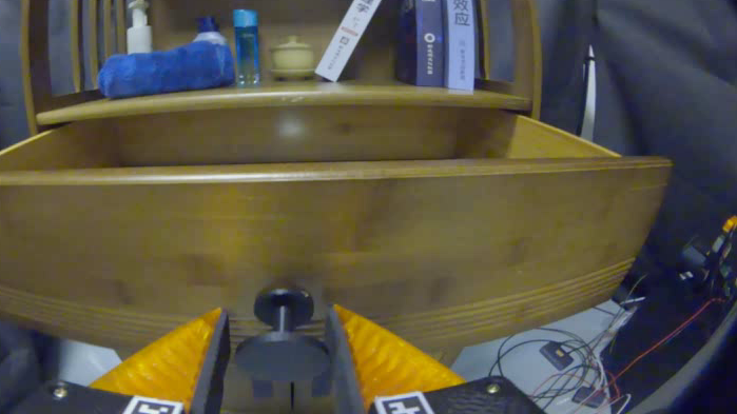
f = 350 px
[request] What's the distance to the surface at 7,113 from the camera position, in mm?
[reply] Roughly 376 mm
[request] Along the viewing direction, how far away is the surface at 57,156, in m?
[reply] Roughly 0.226 m
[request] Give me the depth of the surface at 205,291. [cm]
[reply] Roughly 14.4 cm
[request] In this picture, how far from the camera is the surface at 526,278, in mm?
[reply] Roughly 185 mm
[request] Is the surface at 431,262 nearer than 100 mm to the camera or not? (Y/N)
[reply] N
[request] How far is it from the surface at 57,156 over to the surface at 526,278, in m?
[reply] Roughly 0.400 m
